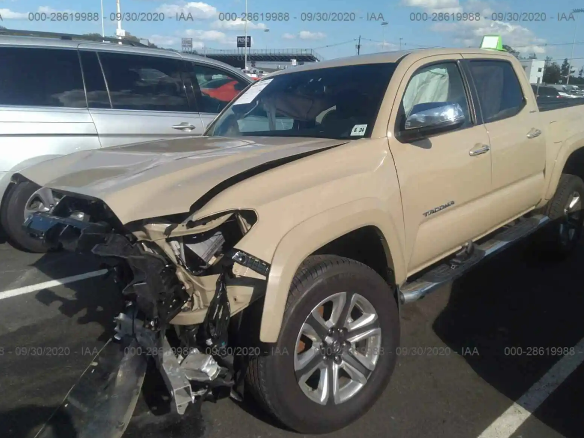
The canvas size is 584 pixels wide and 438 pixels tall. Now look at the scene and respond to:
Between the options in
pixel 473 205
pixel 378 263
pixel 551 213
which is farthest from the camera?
pixel 551 213

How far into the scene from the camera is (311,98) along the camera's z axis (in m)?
3.83

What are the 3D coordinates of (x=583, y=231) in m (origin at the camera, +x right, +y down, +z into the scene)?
(3.59, 0.15, 6.60)

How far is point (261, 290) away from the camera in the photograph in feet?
8.01

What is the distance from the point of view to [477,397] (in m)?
3.23

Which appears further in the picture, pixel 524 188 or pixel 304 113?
pixel 524 188

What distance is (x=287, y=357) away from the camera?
8.51ft

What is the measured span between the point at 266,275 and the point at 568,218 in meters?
4.15

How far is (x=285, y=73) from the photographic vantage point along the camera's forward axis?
4.26 metres

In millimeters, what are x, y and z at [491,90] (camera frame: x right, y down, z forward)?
(1619, -1041, 4362)

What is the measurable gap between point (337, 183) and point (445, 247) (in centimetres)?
123

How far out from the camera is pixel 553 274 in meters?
5.13

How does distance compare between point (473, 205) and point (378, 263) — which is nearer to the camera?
point (378, 263)

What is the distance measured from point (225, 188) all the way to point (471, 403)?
1930 mm

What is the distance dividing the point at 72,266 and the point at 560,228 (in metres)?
4.76

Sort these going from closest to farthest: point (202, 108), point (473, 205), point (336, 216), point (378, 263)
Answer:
point (336, 216) → point (378, 263) → point (473, 205) → point (202, 108)

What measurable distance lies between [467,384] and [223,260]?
1.88 meters

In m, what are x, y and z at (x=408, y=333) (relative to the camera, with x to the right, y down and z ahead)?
(0.87, 0.85, 4.06)

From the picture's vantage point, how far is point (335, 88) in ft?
12.3

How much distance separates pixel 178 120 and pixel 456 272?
3.84 metres

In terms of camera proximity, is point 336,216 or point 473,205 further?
point 473,205

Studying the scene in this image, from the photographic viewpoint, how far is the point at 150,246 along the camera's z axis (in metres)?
2.52

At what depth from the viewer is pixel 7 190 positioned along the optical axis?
17.3 ft
